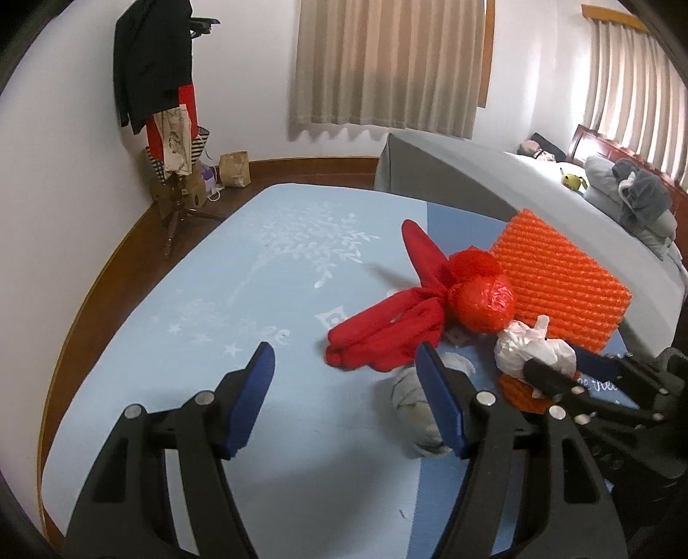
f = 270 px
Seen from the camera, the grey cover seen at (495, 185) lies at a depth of 789 millimetres.
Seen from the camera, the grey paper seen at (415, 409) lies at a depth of 127 millimetres.
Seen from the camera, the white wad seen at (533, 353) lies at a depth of 144 millimetres.
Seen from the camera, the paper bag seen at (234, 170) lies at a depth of 1692 millimetres.
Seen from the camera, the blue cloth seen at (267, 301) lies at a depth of 226 millimetres.
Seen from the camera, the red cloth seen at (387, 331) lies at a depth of 181 millimetres.
